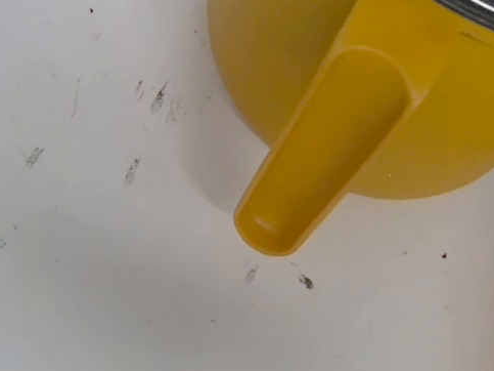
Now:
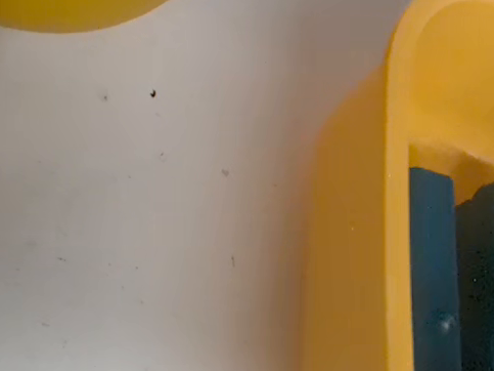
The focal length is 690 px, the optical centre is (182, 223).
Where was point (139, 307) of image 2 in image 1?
out of view
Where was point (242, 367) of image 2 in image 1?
out of view
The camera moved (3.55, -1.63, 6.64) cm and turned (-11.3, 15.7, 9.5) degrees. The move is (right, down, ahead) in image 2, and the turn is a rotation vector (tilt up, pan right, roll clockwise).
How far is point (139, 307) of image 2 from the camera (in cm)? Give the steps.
Match in image 1: out of view, so can't triangulate
Estimated depth: about 22.7 cm
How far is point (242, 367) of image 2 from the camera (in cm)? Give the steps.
Match in image 1: out of view, so can't triangulate
Estimated depth: about 23.6 cm
